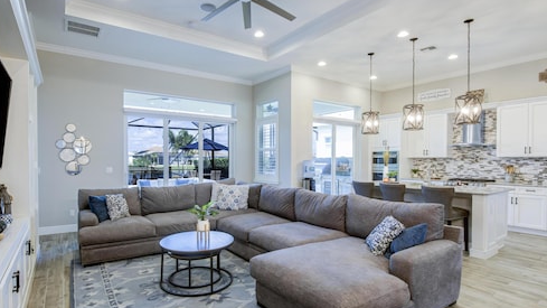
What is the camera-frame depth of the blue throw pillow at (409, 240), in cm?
257.0
